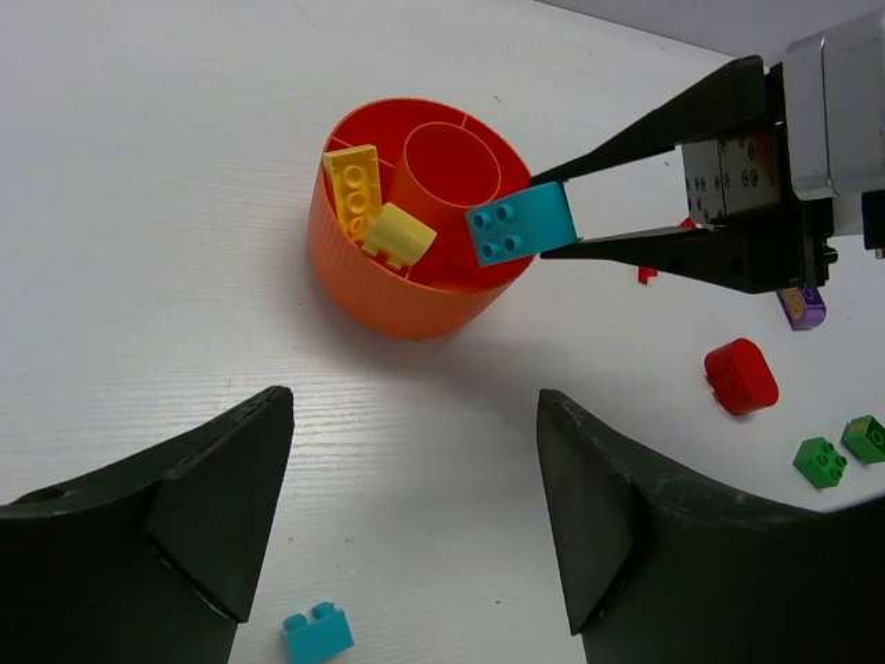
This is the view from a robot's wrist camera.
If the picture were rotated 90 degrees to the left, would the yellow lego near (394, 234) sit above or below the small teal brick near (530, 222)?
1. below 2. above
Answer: 1.
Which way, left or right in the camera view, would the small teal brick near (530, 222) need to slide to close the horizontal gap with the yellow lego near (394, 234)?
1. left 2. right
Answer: 1.
